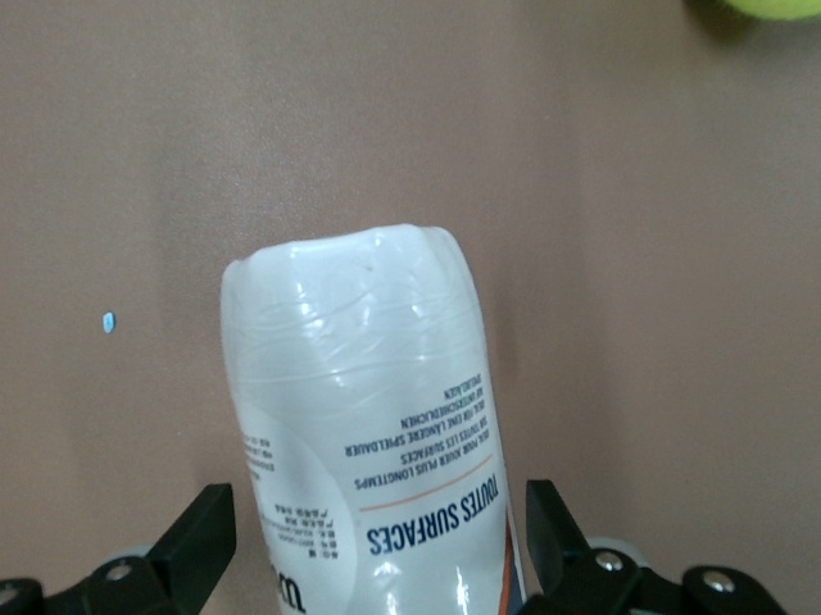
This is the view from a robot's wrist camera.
Relative to the gripper's fingertips, the can at (366, 383) is positioned 0.0 inches left, 1.9 inches up and 1.7 inches back.
